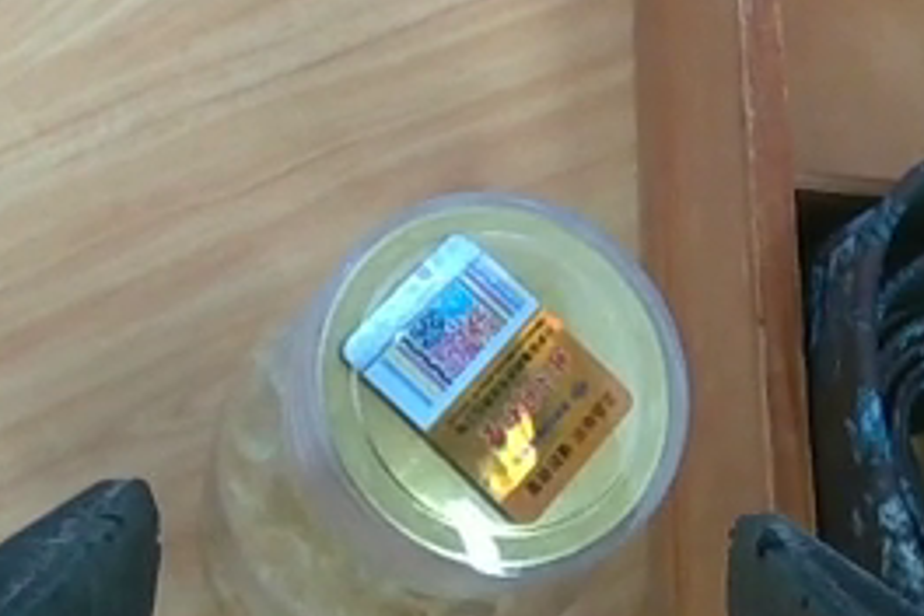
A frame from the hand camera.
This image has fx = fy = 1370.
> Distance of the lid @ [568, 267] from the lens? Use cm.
about 13.9 cm
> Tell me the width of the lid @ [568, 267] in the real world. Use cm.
about 3.9 cm
